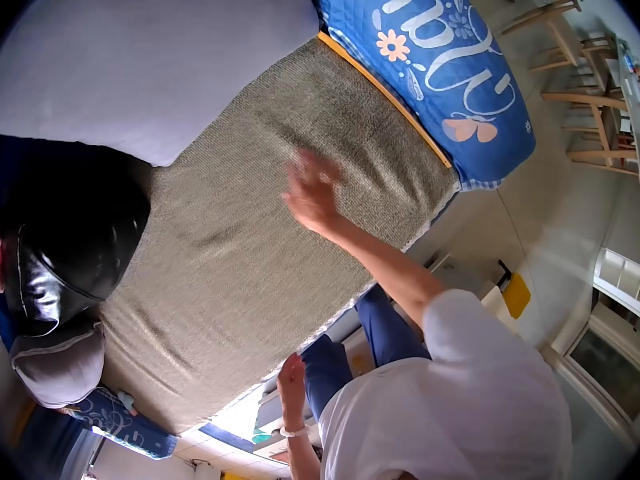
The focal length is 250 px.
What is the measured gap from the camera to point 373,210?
0.540m

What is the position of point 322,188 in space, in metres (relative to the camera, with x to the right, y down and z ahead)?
(0.004, -0.099, 0.461)

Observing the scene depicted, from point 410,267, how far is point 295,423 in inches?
14.26

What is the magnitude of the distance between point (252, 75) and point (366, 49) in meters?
0.247

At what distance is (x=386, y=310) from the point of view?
0.588m

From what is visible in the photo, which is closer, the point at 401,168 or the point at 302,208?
the point at 302,208

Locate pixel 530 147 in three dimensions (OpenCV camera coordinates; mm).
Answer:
(491, -219, 381)

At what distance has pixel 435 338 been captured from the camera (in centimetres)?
25.2

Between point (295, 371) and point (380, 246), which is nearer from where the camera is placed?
point (380, 246)

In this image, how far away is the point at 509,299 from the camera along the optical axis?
0.999m

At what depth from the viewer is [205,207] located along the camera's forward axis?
0.514 metres

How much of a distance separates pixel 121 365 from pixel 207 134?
3.017 ft

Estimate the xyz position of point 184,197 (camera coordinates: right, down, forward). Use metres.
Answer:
(-0.316, -0.100, 0.503)

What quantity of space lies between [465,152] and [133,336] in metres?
1.088

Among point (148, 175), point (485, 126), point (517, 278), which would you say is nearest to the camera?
point (485, 126)

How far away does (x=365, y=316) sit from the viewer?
0.651m

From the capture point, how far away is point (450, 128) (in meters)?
0.424

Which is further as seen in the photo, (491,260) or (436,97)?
(491,260)

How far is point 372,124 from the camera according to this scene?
48.0cm

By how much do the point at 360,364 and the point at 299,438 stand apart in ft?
3.069

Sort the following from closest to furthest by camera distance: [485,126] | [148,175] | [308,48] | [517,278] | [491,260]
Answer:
[485,126]
[308,48]
[148,175]
[517,278]
[491,260]

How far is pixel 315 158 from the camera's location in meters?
0.499

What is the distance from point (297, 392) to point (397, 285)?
11.35 inches
